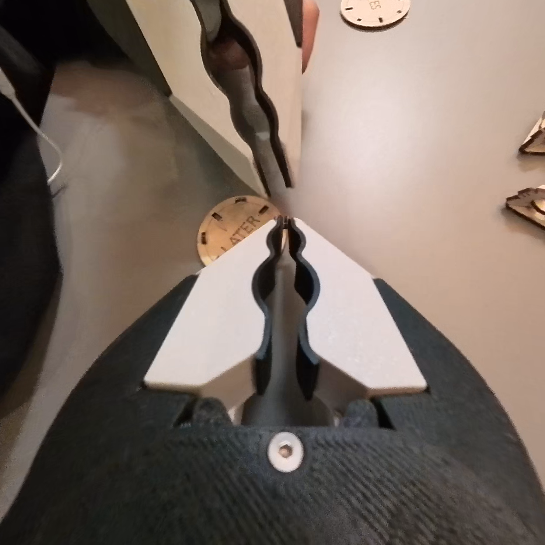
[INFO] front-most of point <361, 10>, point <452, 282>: point <452, 282>
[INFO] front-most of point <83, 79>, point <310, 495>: point <310, 495>
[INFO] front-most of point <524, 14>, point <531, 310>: point <531, 310>
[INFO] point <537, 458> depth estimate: 12.6cm
